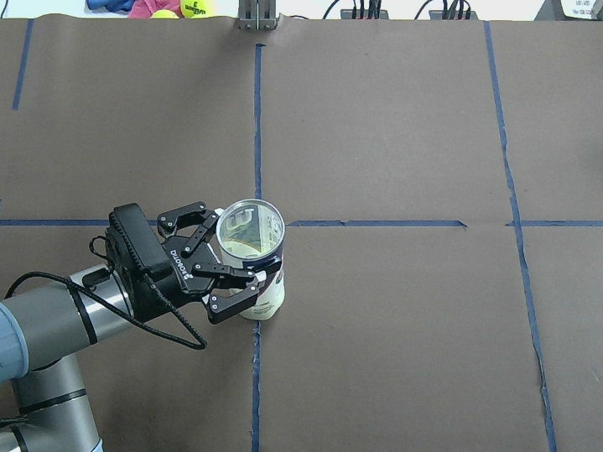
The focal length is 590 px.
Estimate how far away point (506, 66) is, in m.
1.010
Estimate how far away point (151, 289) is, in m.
0.602
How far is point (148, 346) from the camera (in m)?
0.825
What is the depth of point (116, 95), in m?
0.979
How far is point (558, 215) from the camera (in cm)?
90.3
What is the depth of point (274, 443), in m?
0.783
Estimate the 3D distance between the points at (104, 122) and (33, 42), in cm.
21.0
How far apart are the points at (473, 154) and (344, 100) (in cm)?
22.9
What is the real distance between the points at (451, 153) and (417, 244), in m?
0.173
